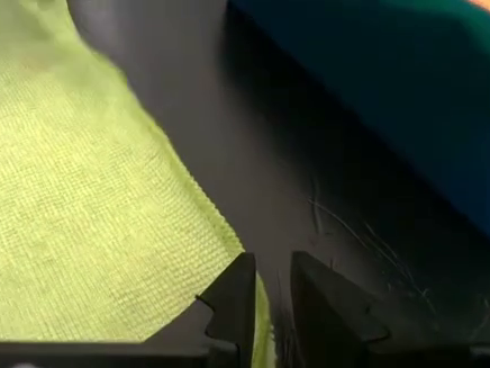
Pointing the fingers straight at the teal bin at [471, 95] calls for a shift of 2.4 inches to the right and 1.9 inches up.
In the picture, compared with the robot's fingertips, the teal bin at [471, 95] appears higher.
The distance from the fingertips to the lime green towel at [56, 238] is 3.0 inches.
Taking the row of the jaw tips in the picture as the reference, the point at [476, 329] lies below it.
